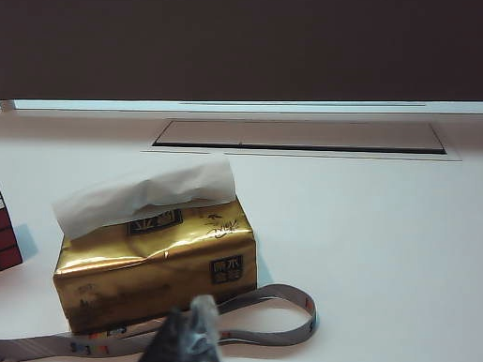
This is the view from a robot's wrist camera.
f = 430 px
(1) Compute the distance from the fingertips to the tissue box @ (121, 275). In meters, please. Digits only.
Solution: 0.200
